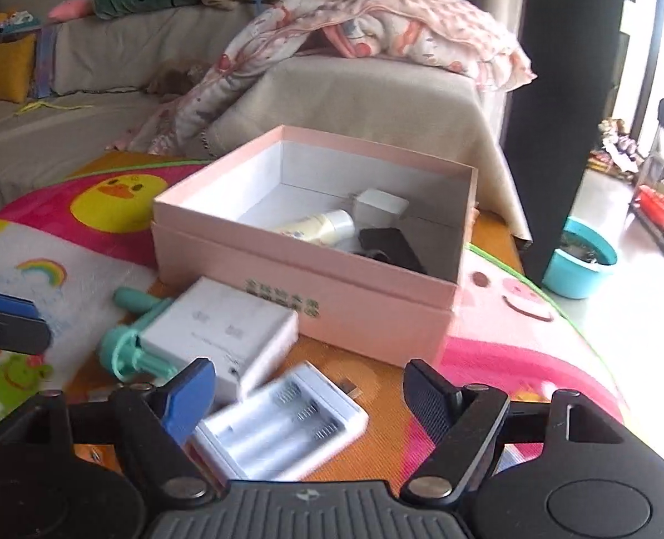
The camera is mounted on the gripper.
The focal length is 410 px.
the spot at pixel 614,255/the spot at pixel 553,99 closer to camera ... the spot at pixel 553,99
depth reading for the spot at pixel 1,224 ... 31.3 cm
deeper of the spot at pixel 282,64 and the spot at pixel 39,239 ... the spot at pixel 282,64
dist the spot at pixel 282,64 to the spot at pixel 1,224 ... 35.5 cm
viewer distance to the spot at pixel 79,130 ... 76.7 cm
depth of the spot at pixel 223,424 ... 18.7 cm
Distance (the spot at pixel 79,130, the spot at pixel 39,239) ... 62.3 cm
